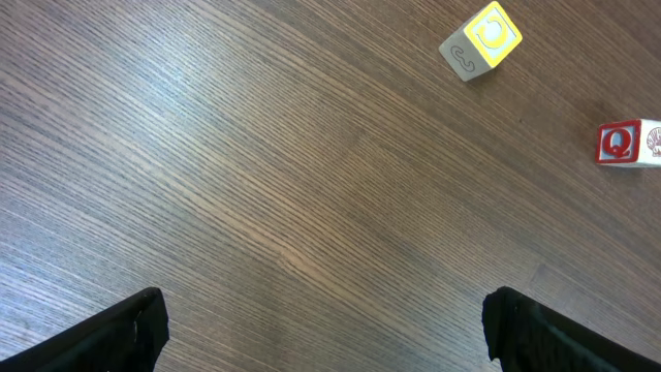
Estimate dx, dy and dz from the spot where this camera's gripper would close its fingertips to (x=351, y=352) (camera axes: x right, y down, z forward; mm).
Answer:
(14, 75, 124)

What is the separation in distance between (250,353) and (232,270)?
5.4cm

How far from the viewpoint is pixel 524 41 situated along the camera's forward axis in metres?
0.239

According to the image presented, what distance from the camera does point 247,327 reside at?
0.206m

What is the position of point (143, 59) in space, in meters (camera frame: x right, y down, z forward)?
(-0.110, -0.074, 0.193)

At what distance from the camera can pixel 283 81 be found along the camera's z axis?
0.208 m

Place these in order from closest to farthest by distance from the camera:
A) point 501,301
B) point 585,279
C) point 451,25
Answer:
point 501,301 < point 451,25 < point 585,279

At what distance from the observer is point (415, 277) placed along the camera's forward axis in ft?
0.741

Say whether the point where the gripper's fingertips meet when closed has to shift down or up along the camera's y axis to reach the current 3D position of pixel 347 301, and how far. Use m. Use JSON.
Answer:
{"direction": "down", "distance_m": 0.040}

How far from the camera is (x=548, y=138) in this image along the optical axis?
243 mm

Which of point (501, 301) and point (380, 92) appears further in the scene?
point (380, 92)

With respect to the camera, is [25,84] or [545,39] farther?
[545,39]

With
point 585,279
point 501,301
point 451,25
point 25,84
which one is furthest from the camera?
point 585,279

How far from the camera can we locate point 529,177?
0.241 m

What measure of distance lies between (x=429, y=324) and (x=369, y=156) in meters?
0.122

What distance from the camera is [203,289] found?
20.1cm

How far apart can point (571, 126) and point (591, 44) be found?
0.210 feet

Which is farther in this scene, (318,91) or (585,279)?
(585,279)

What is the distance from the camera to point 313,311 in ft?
0.701

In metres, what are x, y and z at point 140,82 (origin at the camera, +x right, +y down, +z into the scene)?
(-0.111, -0.061, 0.193)

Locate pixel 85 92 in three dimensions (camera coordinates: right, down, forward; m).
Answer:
(-0.140, -0.053, 0.188)

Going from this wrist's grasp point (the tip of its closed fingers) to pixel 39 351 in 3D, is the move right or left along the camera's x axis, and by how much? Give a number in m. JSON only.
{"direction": "left", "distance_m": 0.052}

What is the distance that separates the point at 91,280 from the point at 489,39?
27.1 centimetres

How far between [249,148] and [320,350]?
0.448 feet

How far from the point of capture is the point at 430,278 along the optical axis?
228 millimetres

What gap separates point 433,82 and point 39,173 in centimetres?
24.3

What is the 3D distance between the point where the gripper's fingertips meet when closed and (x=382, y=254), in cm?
13.1
